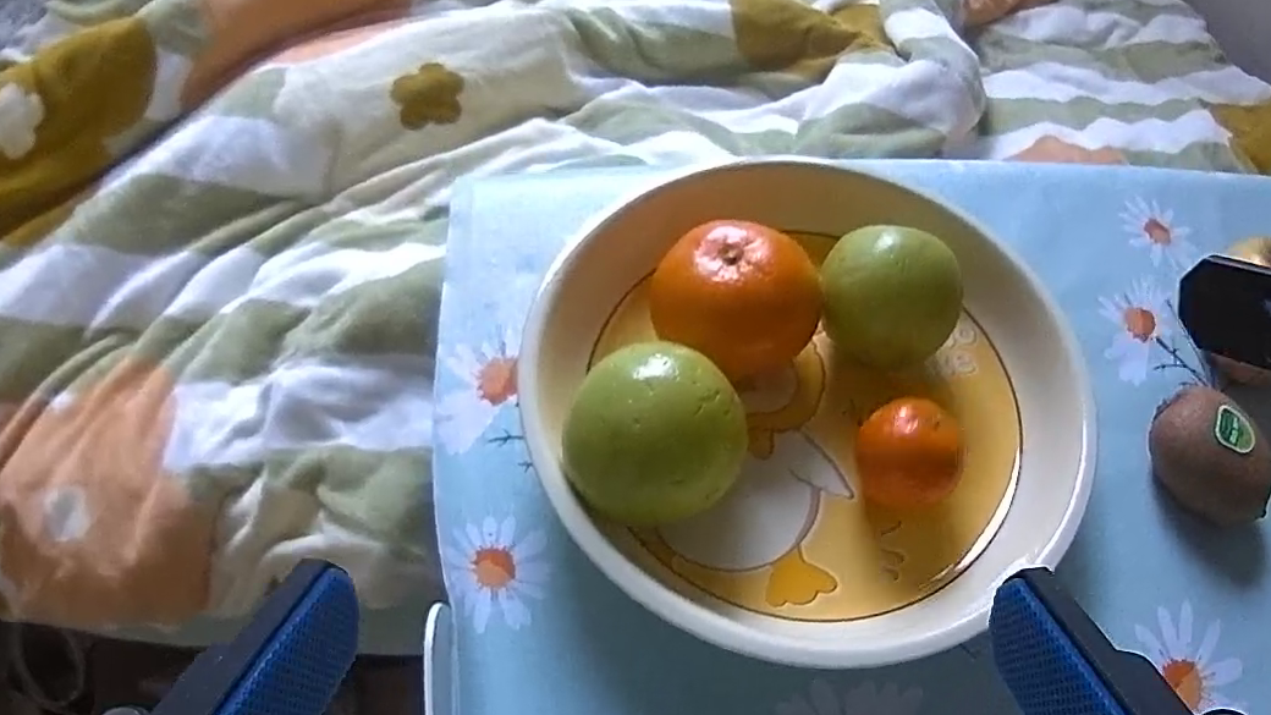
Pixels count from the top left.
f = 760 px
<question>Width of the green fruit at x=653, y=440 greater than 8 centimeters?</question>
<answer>no</answer>
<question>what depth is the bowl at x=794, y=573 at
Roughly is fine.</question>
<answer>about 23 centimeters</answer>
